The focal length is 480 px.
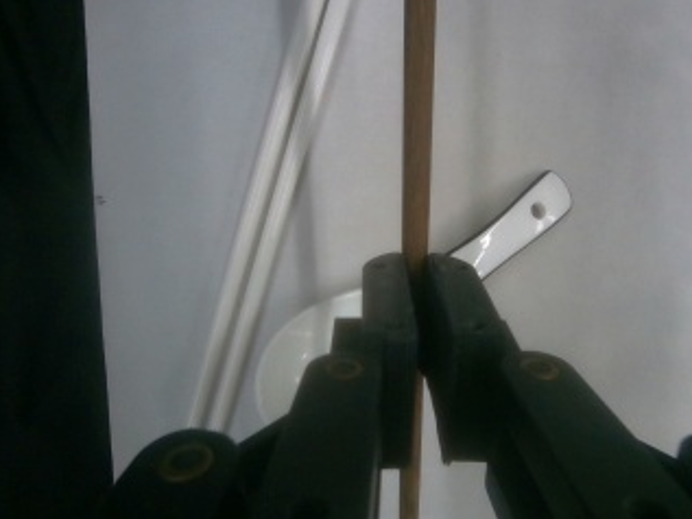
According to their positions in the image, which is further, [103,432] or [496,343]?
[103,432]

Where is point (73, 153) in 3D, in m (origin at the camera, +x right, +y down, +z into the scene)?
(-0.099, -0.038, 0.177)

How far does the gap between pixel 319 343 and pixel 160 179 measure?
0.252 feet

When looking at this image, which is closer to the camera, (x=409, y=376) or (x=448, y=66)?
(x=409, y=376)

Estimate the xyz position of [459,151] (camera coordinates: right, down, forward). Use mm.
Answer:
(42, -40, 173)

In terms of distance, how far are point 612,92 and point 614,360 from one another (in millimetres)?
105

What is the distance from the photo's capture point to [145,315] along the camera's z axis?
0.163 m

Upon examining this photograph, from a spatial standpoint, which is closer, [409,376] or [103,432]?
[409,376]

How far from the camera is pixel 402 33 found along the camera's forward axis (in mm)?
169

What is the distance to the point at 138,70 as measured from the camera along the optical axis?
0.161m

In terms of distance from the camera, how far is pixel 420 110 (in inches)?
3.49

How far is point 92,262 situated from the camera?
169 millimetres

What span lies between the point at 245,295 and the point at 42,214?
0.285ft

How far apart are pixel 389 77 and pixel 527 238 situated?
7.6 centimetres

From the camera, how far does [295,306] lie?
168 mm

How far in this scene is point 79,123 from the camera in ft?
0.565

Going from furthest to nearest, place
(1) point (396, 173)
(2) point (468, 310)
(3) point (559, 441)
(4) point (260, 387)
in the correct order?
(1) point (396, 173) > (4) point (260, 387) > (2) point (468, 310) > (3) point (559, 441)

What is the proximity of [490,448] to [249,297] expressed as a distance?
0.110m

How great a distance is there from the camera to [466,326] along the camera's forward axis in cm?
7.3

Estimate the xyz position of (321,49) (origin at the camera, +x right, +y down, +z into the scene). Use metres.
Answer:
(-0.008, -0.074, 0.167)

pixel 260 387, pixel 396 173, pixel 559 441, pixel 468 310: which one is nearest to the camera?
pixel 559 441

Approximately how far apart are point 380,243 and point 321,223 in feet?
0.073

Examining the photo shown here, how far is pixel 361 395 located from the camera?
0.062 meters
